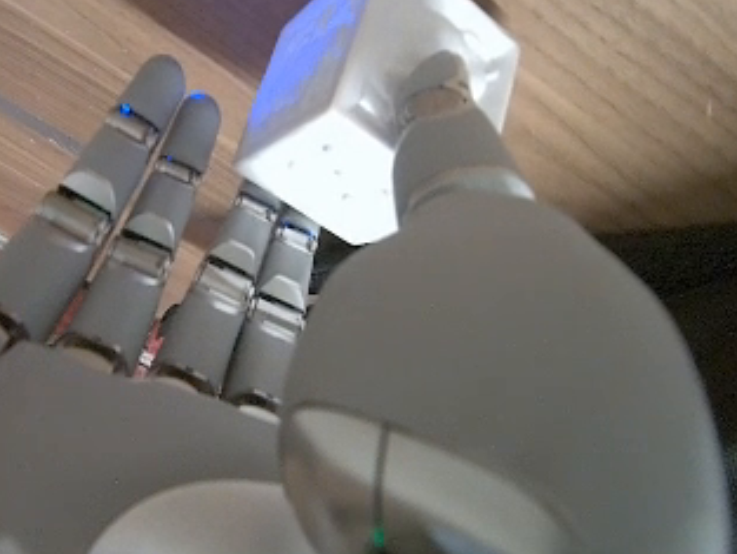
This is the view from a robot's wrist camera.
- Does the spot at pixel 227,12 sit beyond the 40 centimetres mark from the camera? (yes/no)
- No
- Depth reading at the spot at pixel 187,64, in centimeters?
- 20.9 centimetres
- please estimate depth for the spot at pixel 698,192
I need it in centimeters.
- 21.5 centimetres
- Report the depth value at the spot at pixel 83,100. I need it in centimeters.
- 24.5 centimetres
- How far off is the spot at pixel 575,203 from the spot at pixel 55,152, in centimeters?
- 28.6 centimetres
